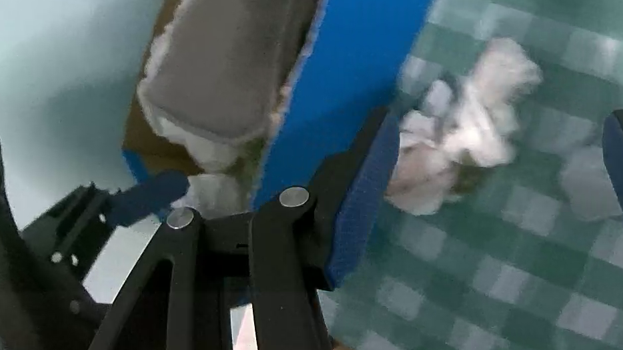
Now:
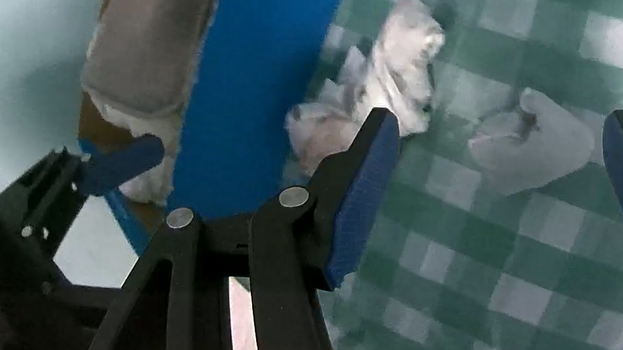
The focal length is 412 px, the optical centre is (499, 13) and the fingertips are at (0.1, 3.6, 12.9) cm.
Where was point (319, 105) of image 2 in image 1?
[407, 135]
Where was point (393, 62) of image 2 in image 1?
[486, 98]
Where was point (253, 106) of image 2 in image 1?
[333, 134]
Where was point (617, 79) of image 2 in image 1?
out of view
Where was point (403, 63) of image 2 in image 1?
[496, 99]
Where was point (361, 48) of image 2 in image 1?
[447, 81]
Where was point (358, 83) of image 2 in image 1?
[448, 116]
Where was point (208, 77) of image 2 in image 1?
[296, 107]
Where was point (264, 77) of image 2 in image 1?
[347, 105]
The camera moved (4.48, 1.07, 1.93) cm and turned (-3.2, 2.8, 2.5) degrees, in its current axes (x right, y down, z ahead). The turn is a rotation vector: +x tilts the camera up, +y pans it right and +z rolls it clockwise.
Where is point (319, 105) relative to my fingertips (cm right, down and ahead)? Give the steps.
Same point in image 1: (407, 135)
Lens distortion: too large to triangulate
Depth ≈ 25.2 cm
Right of the camera ≈ -12.0 cm
Down from the camera ≈ 6.1 cm
Offset = (right, down, depth) − fingertips = (-12.0, 6.1, 25.2) − (0.1, 3.6, 12.9) = (-12.1, 2.5, 12.3) cm
Between the fingers? no
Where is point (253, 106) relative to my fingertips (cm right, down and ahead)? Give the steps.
Same point in image 1: (333, 134)
Lens distortion: too large to triangulate
Depth ≈ 24.4 cm
Right of the camera ≈ -17.1 cm
Down from the camera ≈ 6.5 cm
Offset = (right, down, depth) − fingertips = (-17.1, 6.5, 24.4) − (0.1, 3.6, 12.9) = (-17.2, 2.9, 11.5) cm
Between the fingers? no
